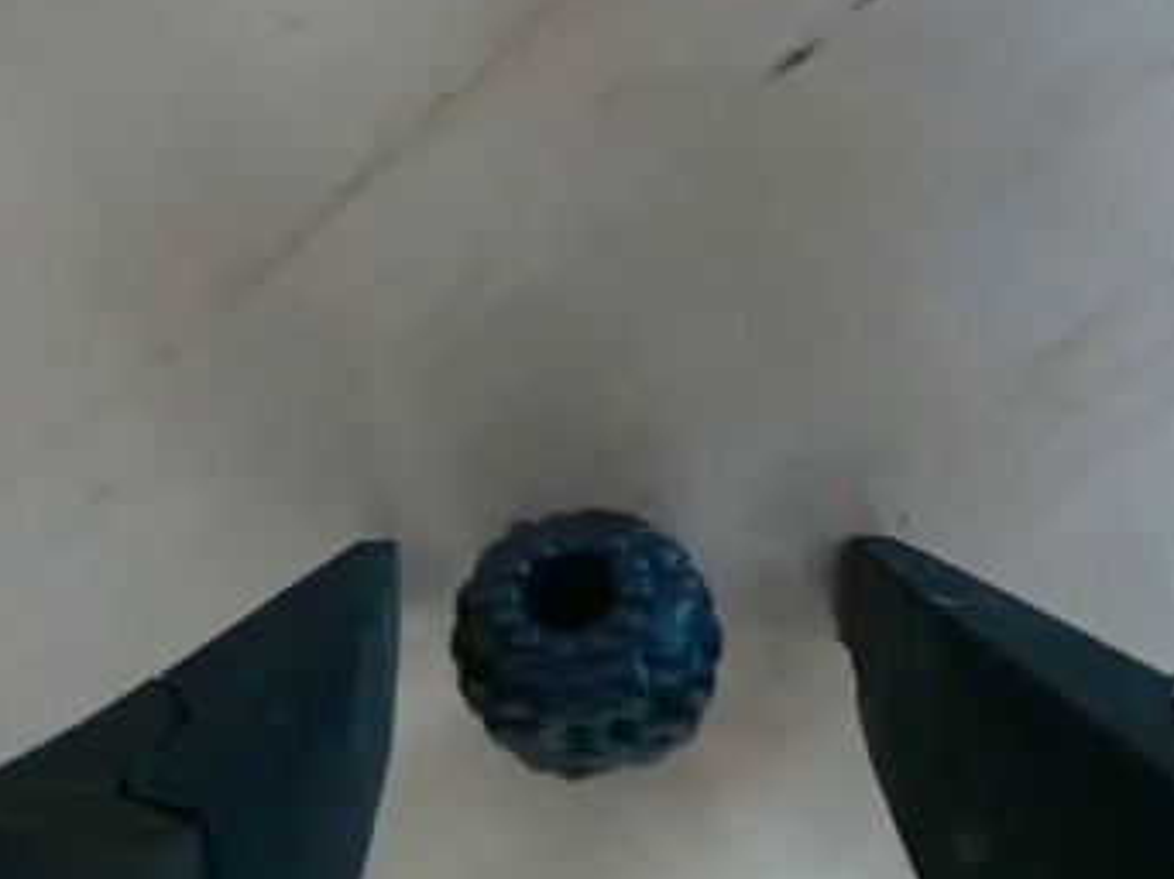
Measured from the camera, the dark berry-like ball is 0.09 m away.
